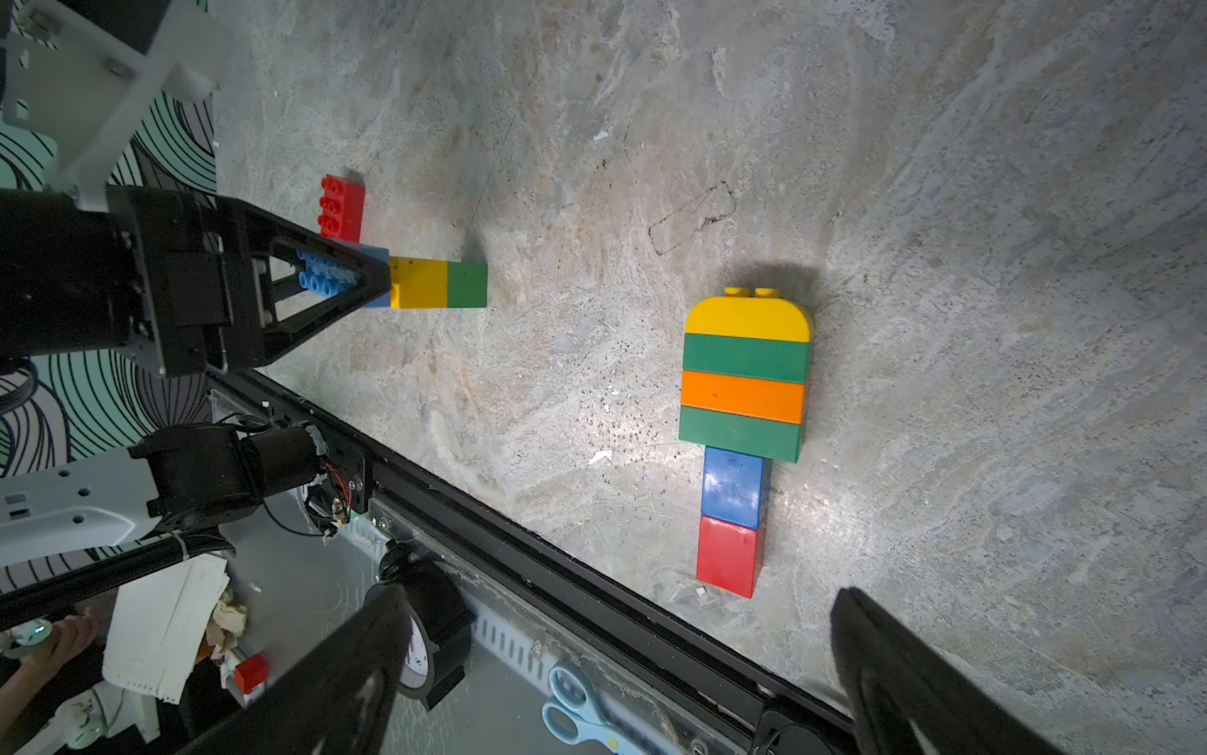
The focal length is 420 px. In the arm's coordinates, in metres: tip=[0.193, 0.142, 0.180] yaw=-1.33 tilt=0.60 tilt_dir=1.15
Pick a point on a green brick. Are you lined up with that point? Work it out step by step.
Green brick: at (739, 433)
Where the gripper would land if lowered vertically: (750, 447)
Offset right in the picture ≈ -0.006 m
Offset up in the picture ≈ 0.007 m
Picture right, in the arm's axes = (cos(yaw), sin(yaw)) = (cos(-1.33), sin(-1.33)) = (0.238, -0.971)
Picture up, in the arm's axes = (-sin(yaw), cos(yaw)) = (0.971, 0.238)
Move = offset right * picture right + offset up * picture up = -0.006 * (0.238, -0.971) + 0.007 * (0.971, 0.238) = (0.005, 0.007) m
Goal = tip + move = (0.193, 0.142) + (0.005, 0.007) = (0.198, 0.149) m
Length of the move = sqrt(0.005^2 + 0.007^2) = 0.009 m
Lined up (within 0.02 m)? 0.009 < 0.02, so yes
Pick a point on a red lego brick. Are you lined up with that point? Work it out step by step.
Red lego brick: at (727, 562)
Where the gripper would land if lowered vertically: (750, 447)
Offset right in the picture ≈ -0.011 m
Offset up in the picture ≈ -0.063 m
Picture right, in the arm's axes = (cos(yaw), sin(yaw)) = (cos(-1.33), sin(-1.33)) = (0.238, -0.971)
Picture up, in the arm's axes = (-sin(yaw), cos(yaw)) = (0.971, 0.238)
Move = offset right * picture right + offset up * picture up = -0.011 * (0.238, -0.971) + (-0.063) * (0.971, 0.238) = (-0.064, -0.004) m
Goal = tip + move = (0.193, 0.142) + (-0.064, -0.004) = (0.129, 0.138) m
Length of the move = sqrt((-0.064)^2 + (-0.004)^2) = 0.064 m
Lined up (within 0.02 m)? 0.064 >= 0.02, so no
